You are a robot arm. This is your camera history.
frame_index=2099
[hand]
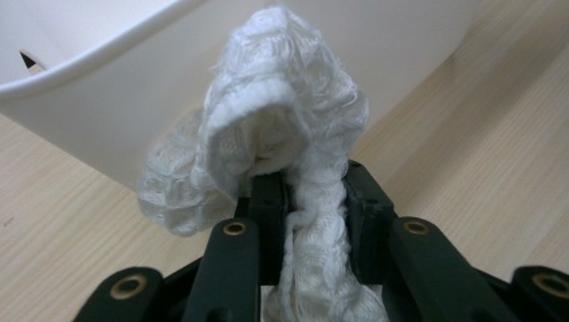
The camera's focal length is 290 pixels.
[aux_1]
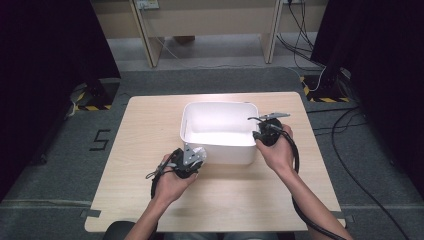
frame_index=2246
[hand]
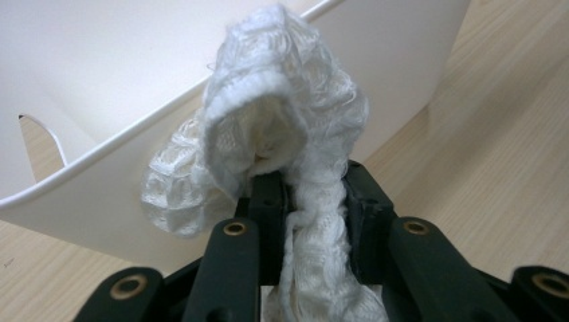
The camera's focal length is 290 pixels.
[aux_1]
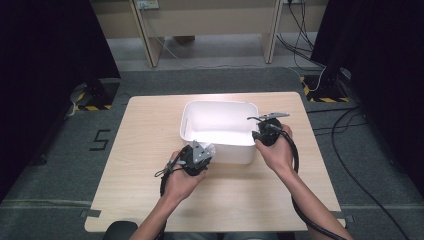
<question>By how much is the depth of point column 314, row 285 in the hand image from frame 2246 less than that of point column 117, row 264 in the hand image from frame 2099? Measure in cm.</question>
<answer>12.7 cm</answer>
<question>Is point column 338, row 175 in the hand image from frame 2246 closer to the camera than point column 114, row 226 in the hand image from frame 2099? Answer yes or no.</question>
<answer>Yes</answer>
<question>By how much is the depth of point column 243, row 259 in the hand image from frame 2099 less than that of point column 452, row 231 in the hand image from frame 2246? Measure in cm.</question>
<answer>12.7 cm</answer>
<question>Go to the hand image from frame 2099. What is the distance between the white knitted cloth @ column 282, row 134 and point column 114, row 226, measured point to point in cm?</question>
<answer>19.4 cm</answer>
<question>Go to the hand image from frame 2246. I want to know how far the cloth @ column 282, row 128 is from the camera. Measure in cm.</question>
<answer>8.1 cm</answer>
